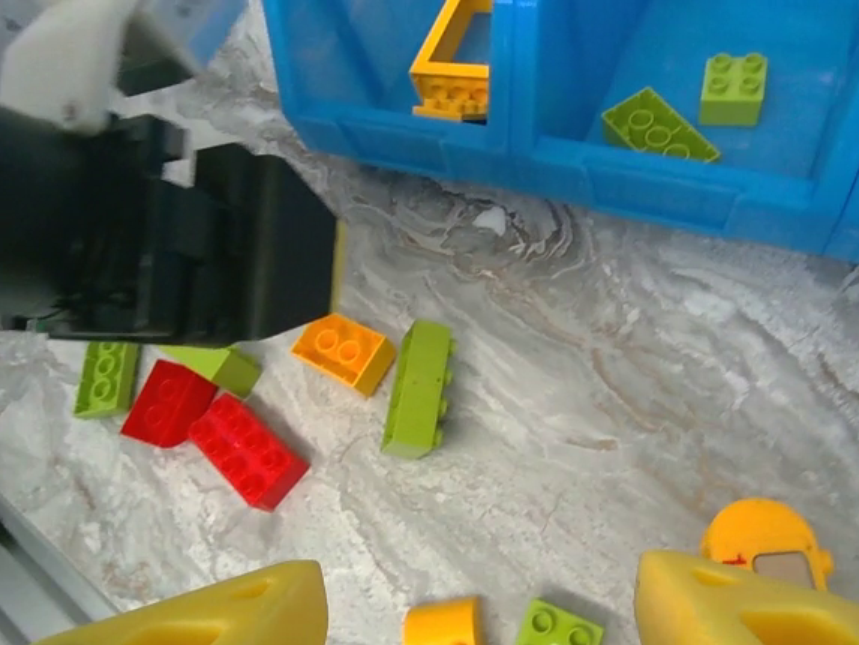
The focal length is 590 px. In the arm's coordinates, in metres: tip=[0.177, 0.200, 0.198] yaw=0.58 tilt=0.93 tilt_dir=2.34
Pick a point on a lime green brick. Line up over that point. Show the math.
Lime green brick: pixel (642, 123)
Spot straight below the gripper: (580, 624)
Gap right in the picture ≈ 0.061 m
Gap up in the picture ≈ 0.255 m
Picture right, in the arm's axes = (cos(yaw), sin(yaw)) = (cos(0.58), sin(0.58)) = (0.836, 0.548)
Picture up, in the arm's axes = (-sin(yaw), cos(yaw)) = (-0.548, 0.836)
Move = gap right × picture right + gap up × picture up = 0.061 × (0.836, 0.548) + 0.255 × (-0.548, 0.836) = (-0.089, 0.247) m
Target = tip + move = (0.177, 0.200) + (-0.089, 0.247) = (0.088, 0.447) m
Length of the move = √((-0.089)² + 0.247²) = 0.263 m
Lined up before moving (within 0.02 m)? 0.263 ≥ 0.02, so no
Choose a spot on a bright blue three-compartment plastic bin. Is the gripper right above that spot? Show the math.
Bright blue three-compartment plastic bin: pixel (798, 180)
Spot straight below the gripper: (580, 624)
Gap right in the picture ≈ 0.113 m
Gap up in the picture ≈ 0.166 m
Picture right, in the arm's axes = (cos(yaw), sin(yaw)) = (cos(0.58), sin(0.58)) = (0.836, 0.548)
Picture up, in the arm's axes = (-sin(yaw), cos(yaw)) = (-0.548, 0.836)
Move = gap right × picture right + gap up × picture up = 0.113 × (0.836, 0.548) + 0.166 × (-0.548, 0.836) = (0.003, 0.201) m
Target = tip + move = (0.177, 0.200) + (0.003, 0.201) = (0.180, 0.401) m
Length of the move = √(0.003² + 0.201²) = 0.201 m
Lined up (within 0.02 m)? 0.201 ≥ 0.02, so no
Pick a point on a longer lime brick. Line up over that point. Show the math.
Longer lime brick: pixel (413, 434)
Spot straight below the gripper: (580, 624)
Gap right in the picture ≈ -0.068 m
Gap up in the picture ≈ 0.082 m
Picture right, in the arm's axes = (cos(yaw), sin(yaw)) = (cos(0.58), sin(0.58)) = (0.836, 0.548)
Picture up, in the arm's axes = (-sin(yaw), cos(yaw)) = (-0.548, 0.836)
Move = gap right × picture right + gap up × picture up = -0.068 × (0.836, 0.548) + 0.082 × (-0.548, 0.836) = (-0.102, 0.031) m
Target = tip + move = (0.177, 0.200) + (-0.102, 0.031) = (0.075, 0.231) m
Length of the move = √((-0.102)² + 0.031²) = 0.107 m
Lined up before moving (within 0.02 m)? 0.107 ≥ 0.02, so no
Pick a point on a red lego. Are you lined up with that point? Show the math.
Red lego: pixel (233, 438)
Spot straight below the gripper: (580, 624)
Gap right in the picture ≈ -0.174 m
Gap up in the picture ≈ 0.095 m
Picture right, in the arm's axes = (cos(yaw), sin(yaw)) = (cos(0.58), sin(0.58)) = (0.836, 0.548)
Picture up, in the arm's axes = (-sin(yaw), cos(yaw)) = (-0.548, 0.836)
Move = gap right × picture right + gap up × picture up = -0.174 × (0.836, 0.548) + 0.095 × (-0.548, 0.836) = (-0.198, -0.016) m
Target = tip + move = (0.177, 0.200) + (-0.198, -0.016) = (-0.021, 0.184) m
Length of the move = √((-0.198)² + (-0.016)²) = 0.199 m
Lined up (within 0.02 m)? 0.199 ≥ 0.02, so no
